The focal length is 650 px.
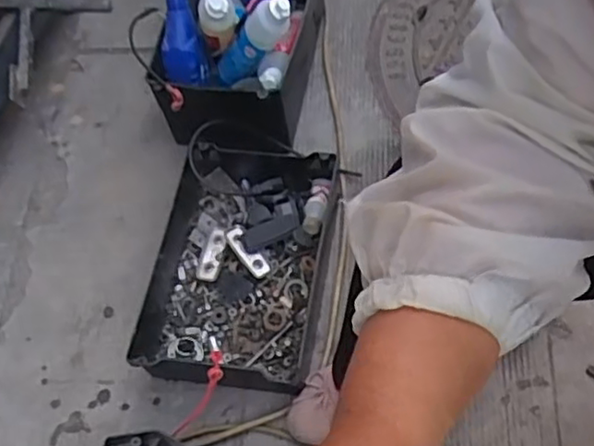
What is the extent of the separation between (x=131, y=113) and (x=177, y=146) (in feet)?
0.339

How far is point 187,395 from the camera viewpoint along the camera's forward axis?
0.830 metres

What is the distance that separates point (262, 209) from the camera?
92.3 centimetres

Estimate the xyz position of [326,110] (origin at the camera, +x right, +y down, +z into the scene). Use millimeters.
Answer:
(49, -166, 1039)

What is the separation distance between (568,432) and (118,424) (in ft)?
1.864

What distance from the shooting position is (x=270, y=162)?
921 millimetres

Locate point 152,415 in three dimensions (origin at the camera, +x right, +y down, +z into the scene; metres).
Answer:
(-0.186, 0.252, 0.826)

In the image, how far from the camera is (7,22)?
1.043m

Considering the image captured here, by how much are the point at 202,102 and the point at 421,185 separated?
0.658m

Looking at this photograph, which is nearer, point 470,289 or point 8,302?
point 470,289

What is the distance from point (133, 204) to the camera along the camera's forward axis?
1021mm

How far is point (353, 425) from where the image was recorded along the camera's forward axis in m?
0.229

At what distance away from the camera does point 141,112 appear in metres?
1.064

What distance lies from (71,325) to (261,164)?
13.63 inches

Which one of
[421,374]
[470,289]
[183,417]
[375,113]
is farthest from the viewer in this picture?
[375,113]

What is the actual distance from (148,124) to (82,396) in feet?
1.419

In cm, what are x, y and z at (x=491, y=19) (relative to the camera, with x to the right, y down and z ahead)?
(8.8, -8.8, 30.3)

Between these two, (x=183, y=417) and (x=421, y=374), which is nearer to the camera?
(x=421, y=374)

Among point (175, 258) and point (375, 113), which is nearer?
point (175, 258)

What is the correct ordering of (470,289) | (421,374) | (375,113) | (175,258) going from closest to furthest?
1. (421,374)
2. (470,289)
3. (175,258)
4. (375,113)

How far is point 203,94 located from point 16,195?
0.351 meters

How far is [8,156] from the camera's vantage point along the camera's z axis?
105.6cm

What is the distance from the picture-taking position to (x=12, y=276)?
975 millimetres
